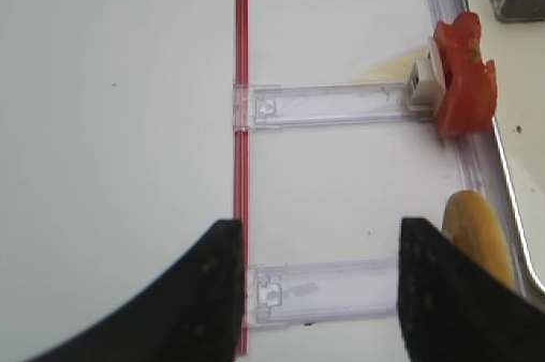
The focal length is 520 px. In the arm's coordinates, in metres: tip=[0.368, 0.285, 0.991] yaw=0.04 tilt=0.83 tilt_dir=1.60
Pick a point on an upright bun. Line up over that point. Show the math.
Upright bun: at (479, 236)
Going straight down, the gripper lands at: (314, 342)
Gap right in the image: about 0.085 m
Gap up in the image: about 0.044 m
Image right, in the arm's axes = (cos(yaw), sin(yaw)) = (cos(0.04), sin(0.04)) = (0.999, 0.040)
Image up, in the arm's axes = (-sin(yaw), cos(yaw)) = (-0.040, 0.999)
Move = gap right * image right + gap up * image up = 0.085 * (0.999, 0.040) + 0.044 * (-0.040, 0.999) = (0.083, 0.047) m
Target = tip + move = (0.368, 0.285) + (0.083, 0.047) = (0.451, 0.332) m
Length of the move = sqrt(0.083^2 + 0.047^2) = 0.095 m
Lined up to begin with (within 0.02 m)? 0.095 >= 0.02, so no
